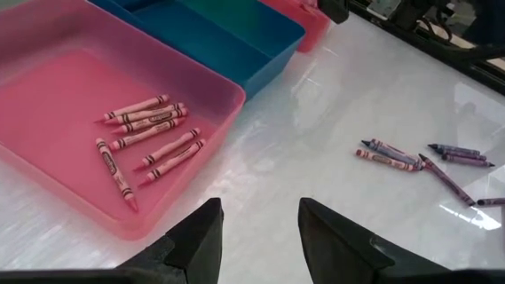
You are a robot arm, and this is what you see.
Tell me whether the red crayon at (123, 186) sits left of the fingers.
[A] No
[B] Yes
B
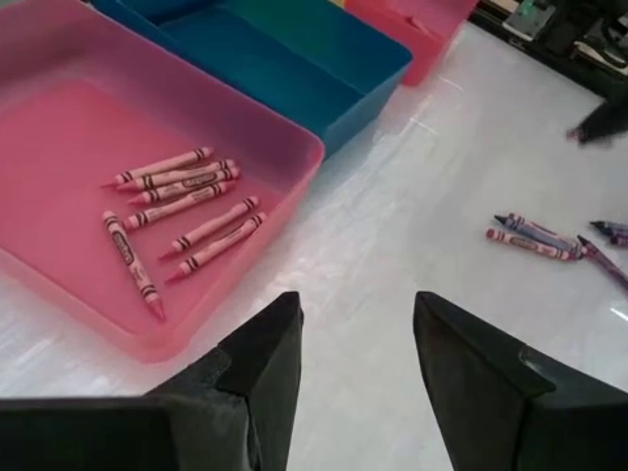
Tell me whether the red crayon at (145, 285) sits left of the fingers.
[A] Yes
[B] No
A
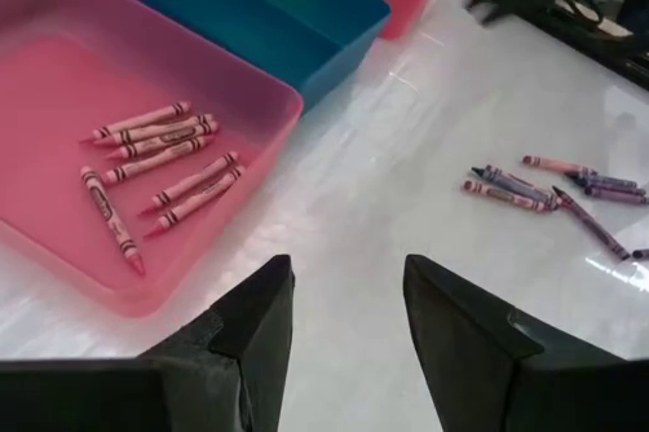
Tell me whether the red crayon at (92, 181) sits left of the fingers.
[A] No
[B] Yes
B
